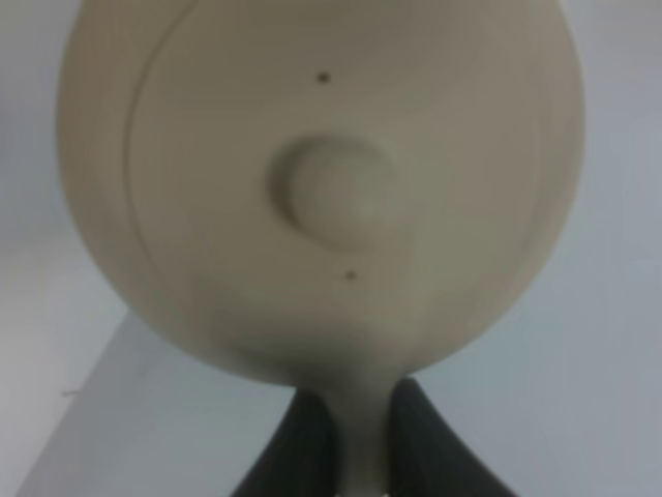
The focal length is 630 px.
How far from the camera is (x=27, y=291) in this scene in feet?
0.787

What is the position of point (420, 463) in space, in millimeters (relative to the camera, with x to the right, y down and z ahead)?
(12, 29, 86)

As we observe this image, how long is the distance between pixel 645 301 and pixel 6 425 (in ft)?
0.928

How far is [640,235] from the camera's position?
0.273 meters

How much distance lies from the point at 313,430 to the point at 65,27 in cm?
14.8

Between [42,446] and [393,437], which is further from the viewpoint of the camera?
[42,446]

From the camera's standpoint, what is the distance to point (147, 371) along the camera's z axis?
0.302m

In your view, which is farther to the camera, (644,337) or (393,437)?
(644,337)

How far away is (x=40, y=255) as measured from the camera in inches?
9.27

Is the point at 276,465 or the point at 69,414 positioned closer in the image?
the point at 276,465

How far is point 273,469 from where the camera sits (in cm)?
8.7

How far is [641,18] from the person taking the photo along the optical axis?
0.246 meters

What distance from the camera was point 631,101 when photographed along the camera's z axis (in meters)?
0.256

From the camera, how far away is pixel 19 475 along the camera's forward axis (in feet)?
0.964

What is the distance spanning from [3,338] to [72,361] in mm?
42

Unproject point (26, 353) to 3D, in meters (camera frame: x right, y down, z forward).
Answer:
(-0.124, 0.042, 0.256)

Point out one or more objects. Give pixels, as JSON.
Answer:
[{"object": "brown teapot", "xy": [322, 186]}]

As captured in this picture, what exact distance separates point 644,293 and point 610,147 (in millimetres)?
69
